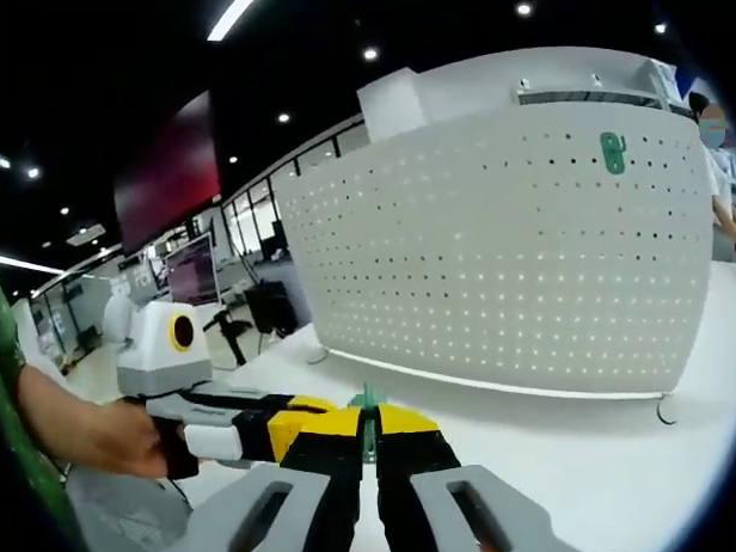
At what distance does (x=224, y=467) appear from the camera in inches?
9.87

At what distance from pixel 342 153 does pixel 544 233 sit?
158.03 inches

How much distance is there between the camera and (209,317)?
0.646 metres

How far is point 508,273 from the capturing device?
0.866ft

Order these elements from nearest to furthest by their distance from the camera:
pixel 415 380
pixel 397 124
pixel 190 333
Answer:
pixel 190 333
pixel 415 380
pixel 397 124

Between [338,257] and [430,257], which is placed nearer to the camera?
[430,257]

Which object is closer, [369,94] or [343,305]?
[343,305]

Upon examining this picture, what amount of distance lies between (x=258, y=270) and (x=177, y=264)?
2099 mm

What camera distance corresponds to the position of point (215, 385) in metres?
0.158

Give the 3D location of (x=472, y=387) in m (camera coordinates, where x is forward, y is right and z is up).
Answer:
(0.339, 0.162, -0.171)

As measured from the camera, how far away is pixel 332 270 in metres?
0.448

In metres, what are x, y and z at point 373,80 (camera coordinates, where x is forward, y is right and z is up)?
(2.350, 0.059, 2.339)

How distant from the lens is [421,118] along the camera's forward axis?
7.142 ft

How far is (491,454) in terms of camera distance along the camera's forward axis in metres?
0.215

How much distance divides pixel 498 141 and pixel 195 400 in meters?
0.359

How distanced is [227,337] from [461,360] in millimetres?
822

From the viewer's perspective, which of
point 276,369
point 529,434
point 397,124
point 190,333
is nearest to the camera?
point 190,333

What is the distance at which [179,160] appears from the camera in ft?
1.685

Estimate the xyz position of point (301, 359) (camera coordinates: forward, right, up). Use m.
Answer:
(0.544, -0.153, -0.189)

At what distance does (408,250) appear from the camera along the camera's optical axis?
339mm

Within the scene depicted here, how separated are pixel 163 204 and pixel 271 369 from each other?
594mm

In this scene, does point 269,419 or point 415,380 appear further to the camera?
point 415,380

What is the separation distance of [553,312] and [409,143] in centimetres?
27.0
